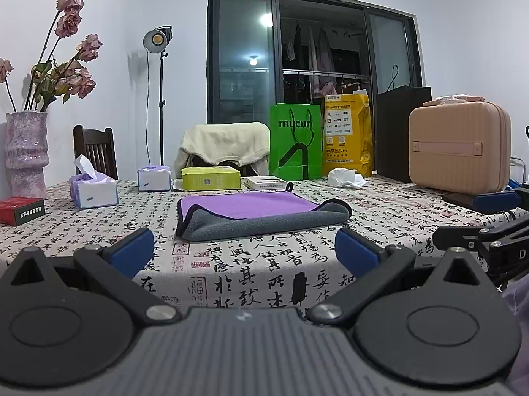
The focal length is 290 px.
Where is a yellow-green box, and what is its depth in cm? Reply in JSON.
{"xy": [211, 176], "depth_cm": 81.1}
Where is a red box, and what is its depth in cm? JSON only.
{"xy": [13, 211], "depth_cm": 39.2}
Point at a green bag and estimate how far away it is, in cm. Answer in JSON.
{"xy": [296, 148], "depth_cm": 97.6}
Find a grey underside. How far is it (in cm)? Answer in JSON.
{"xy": [205, 226], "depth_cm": 41.8}
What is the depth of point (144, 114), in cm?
209.4
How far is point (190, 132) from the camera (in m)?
1.761
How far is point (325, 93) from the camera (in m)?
3.264
